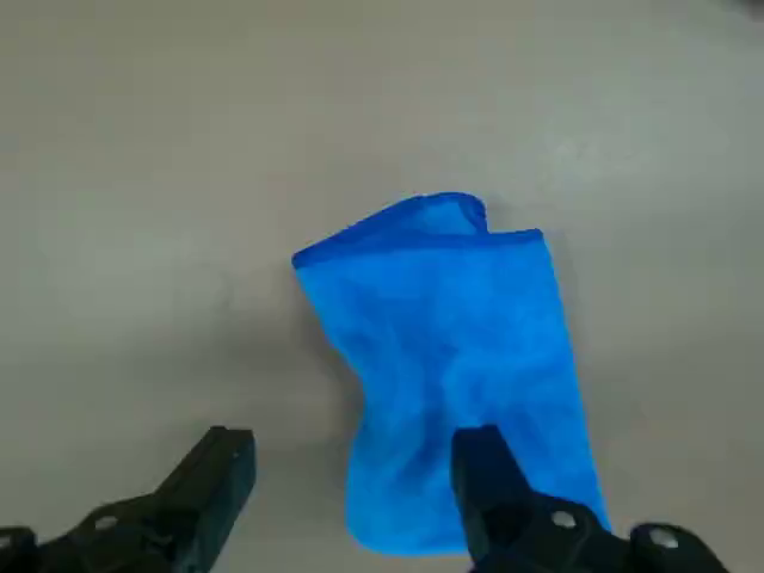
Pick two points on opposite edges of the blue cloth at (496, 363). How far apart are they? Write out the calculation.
True size ≈ 8.9 cm
Endpoints: (364, 391), (570, 348)
Apparent size = sqrt((570 - 364)^2 + (391 - 348)^2) = 210 px
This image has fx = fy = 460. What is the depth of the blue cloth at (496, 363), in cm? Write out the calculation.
Distance = focal length * true size / apparent size = 460 * 8.9 / 210 = 19.5 cm
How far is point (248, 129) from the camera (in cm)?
22.1
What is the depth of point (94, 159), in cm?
22.5
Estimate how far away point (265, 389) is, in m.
0.229
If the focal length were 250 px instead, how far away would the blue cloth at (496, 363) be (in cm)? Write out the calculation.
Distance = focal length * true size / apparent size = 250 * 8.9 / 210 = 10.6 cm
